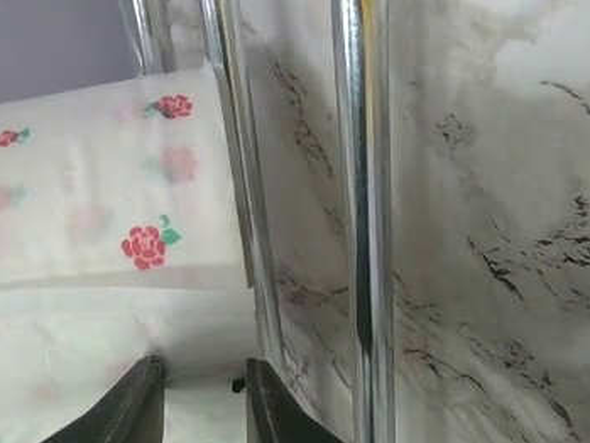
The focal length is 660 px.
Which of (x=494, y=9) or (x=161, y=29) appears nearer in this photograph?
(x=494, y=9)

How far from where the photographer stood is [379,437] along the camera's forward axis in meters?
0.16

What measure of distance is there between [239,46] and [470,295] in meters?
0.09

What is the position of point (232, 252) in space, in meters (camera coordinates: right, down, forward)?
(-0.014, 0.007, 0.143)

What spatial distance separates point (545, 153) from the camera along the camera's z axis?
0.12 metres

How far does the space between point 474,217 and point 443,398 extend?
0.05 m

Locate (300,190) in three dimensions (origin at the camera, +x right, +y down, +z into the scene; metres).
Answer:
(0.001, -0.009, 0.207)

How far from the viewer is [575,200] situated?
4.47 inches

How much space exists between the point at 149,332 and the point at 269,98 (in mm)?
93

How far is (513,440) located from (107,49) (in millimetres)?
258

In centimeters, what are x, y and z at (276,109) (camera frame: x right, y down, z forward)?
(-0.6, -3.4, 20.5)

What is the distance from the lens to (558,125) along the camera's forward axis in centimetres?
11.3

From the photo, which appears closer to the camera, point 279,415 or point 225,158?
point 279,415

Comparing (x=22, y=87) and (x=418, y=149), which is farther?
(x=22, y=87)

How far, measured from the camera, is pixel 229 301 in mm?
143

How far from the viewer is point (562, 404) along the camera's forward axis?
5.02 inches

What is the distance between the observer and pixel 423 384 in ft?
0.56

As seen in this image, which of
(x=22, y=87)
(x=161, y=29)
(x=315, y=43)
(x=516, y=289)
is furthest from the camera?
(x=22, y=87)

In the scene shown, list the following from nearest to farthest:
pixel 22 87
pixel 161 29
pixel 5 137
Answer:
1. pixel 5 137
2. pixel 161 29
3. pixel 22 87

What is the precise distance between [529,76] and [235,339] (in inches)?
3.09

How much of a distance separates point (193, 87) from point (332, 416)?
13.1 cm

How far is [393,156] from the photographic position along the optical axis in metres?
0.16

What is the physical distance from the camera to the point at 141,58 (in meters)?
0.28
